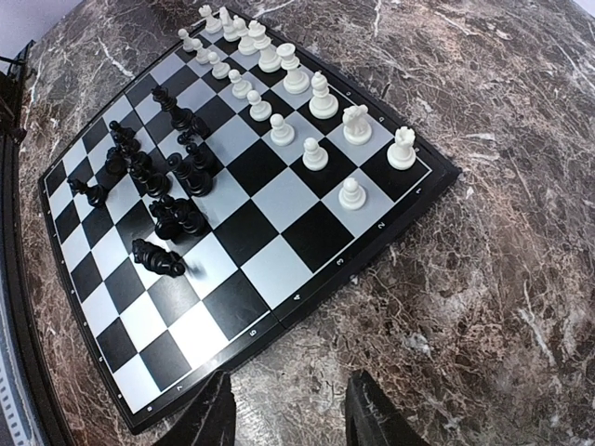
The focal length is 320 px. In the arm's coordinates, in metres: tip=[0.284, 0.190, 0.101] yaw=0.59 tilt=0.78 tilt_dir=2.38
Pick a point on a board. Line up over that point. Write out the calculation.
Board: pixel (280, 245)
Where the gripper would land: (323, 357)
Gap right in the picture ≈ -0.023 m
Gap up in the picture ≈ 0.066 m
Picture right, in the arm's axes = (cos(yaw), sin(yaw)) = (cos(0.59), sin(0.59)) = (0.831, 0.556)
Picture up, in the arm's axes = (-sin(yaw), cos(yaw)) = (-0.556, 0.831)
Move = gap right × picture right + gap up × picture up = -0.023 × (0.831, 0.556) + 0.066 × (-0.556, 0.831) = (-0.056, 0.042) m
Target = tip + move = (0.284, 0.190) + (-0.056, 0.042) = (0.228, 0.232) m
Distance to move = √((-0.056)² + 0.042²) = 0.070 m
Lined up to begin with (within 0.02 m)? 0.070 ≥ 0.02, so no
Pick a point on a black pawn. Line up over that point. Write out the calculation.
Black pawn: pixel (96, 194)
Where the gripper would land: (323, 357)
Gap right in the picture ≈ -0.177 m
Gap up in the picture ≈ 0.114 m
Picture right, in the arm's axes = (cos(yaw), sin(yaw)) = (cos(0.59), sin(0.59)) = (0.831, 0.556)
Picture up, in the arm's axes = (-sin(yaw), cos(yaw)) = (-0.556, 0.831)
Move = gap right × picture right + gap up × picture up = -0.177 × (0.831, 0.556) + 0.114 × (-0.556, 0.831) = (-0.210, -0.004) m
Target = tip + move = (0.284, 0.190) + (-0.210, -0.004) = (0.074, 0.186) m
Distance to move = √((-0.210)² + (-0.004)²) = 0.210 m
Lined up to begin with (within 0.02 m)? 0.210 ≥ 0.02, so no
